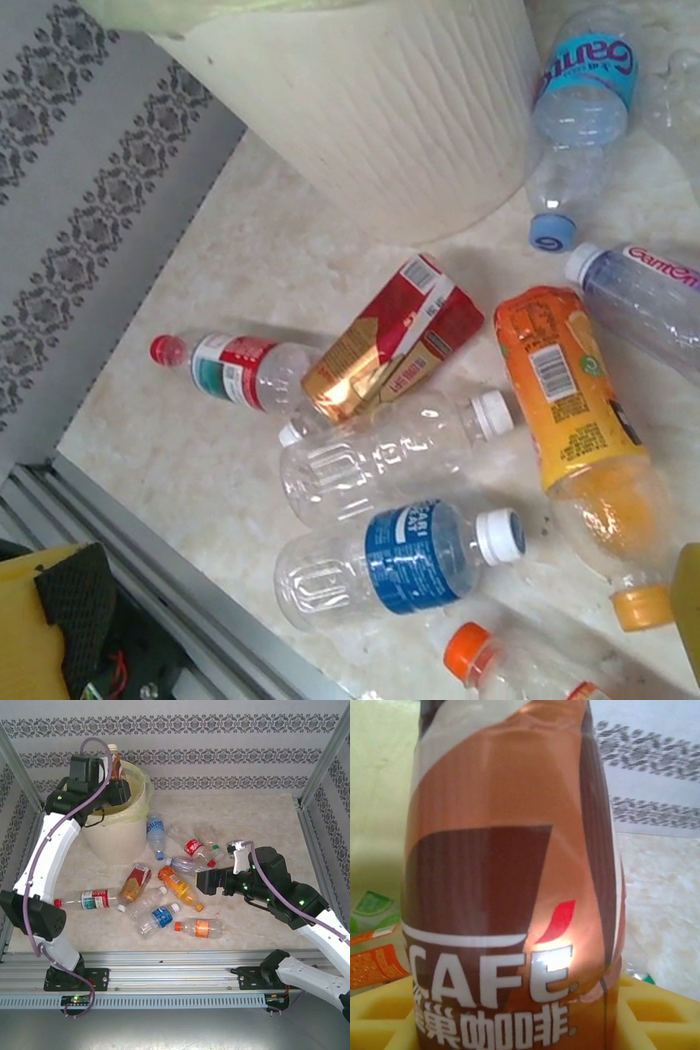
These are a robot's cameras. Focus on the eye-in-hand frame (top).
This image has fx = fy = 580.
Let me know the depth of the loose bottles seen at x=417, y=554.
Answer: 333 mm
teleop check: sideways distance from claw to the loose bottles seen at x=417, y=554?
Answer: 17 mm to the right
